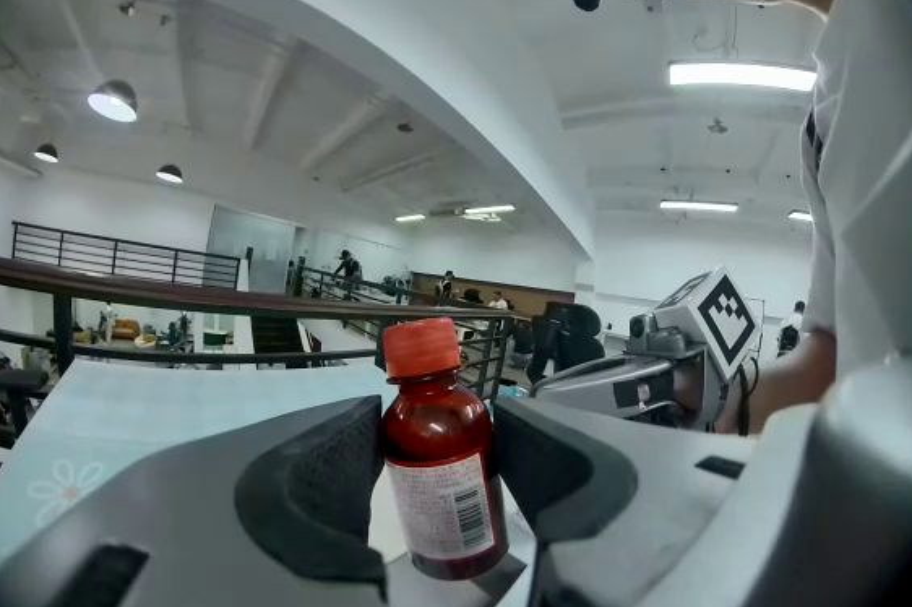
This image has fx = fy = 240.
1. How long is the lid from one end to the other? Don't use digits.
Twenty-seven millimetres
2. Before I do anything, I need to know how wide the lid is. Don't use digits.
Nineteen millimetres
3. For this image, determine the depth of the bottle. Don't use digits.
Eighty-one millimetres
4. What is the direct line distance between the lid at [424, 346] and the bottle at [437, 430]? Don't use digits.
Thirty-two millimetres
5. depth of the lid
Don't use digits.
Eighty-nine millimetres
